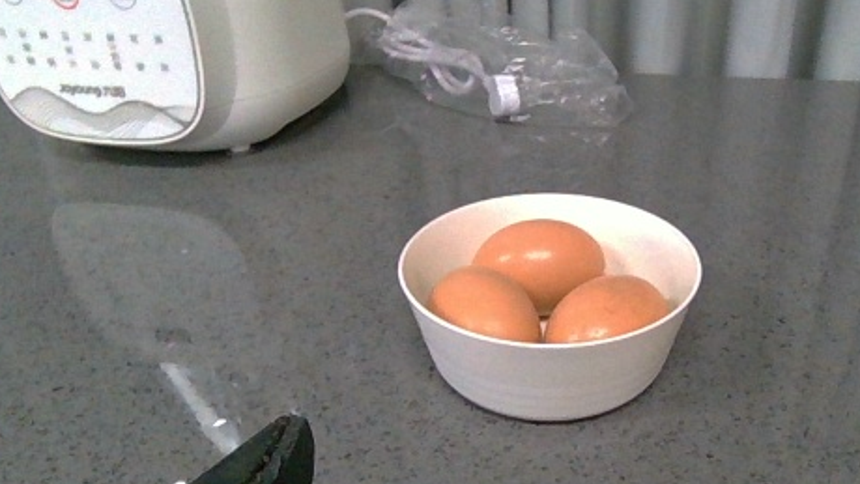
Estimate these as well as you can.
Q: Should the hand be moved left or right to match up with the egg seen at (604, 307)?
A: Easy: right.
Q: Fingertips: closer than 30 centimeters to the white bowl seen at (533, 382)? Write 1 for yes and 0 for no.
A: 1
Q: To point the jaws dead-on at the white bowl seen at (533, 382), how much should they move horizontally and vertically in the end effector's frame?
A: It's 1.1 centimeters left and 9.3 centimeters down in the gripper's frame.
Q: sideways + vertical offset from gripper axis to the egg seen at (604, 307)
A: To center the egg seen at (604, 307) on the tool axis, the gripper moves 1.4 centimeters right and 7.6 centimeters down.
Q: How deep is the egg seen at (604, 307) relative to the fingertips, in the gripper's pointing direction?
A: I'd say 15.2 centimeters.
